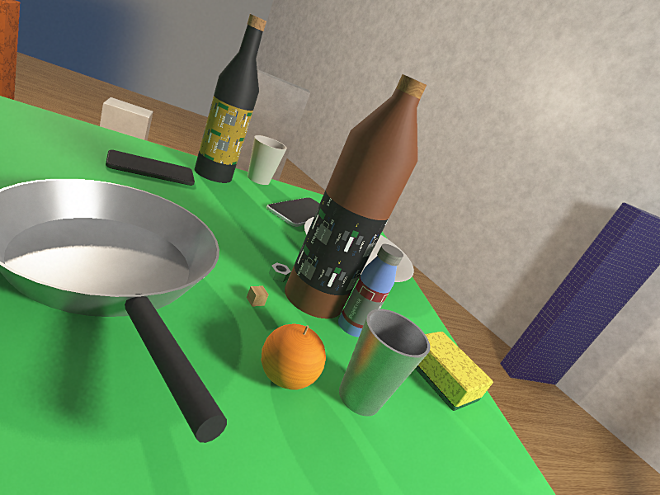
1. does the camera sit more than 1000mm from the point at (202, 273)
No.
2. Depth to the phone located at (149, 167), please.
722mm.
3. Which of the nut located at (280, 272) and the point at (643, 434) is the camera farther from?
The point at (643, 434).
4. For the log: distance between the pan located at (113, 260) and the nut located at (280, 272)?
209mm.
